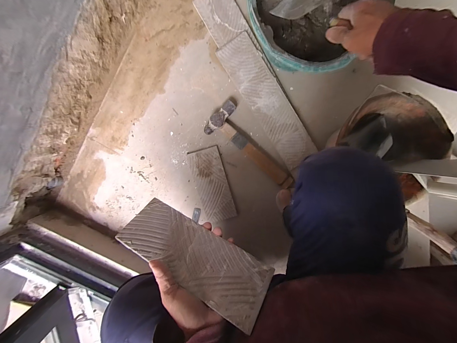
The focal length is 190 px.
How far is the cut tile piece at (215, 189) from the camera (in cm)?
59.8
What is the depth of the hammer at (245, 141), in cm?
56.7
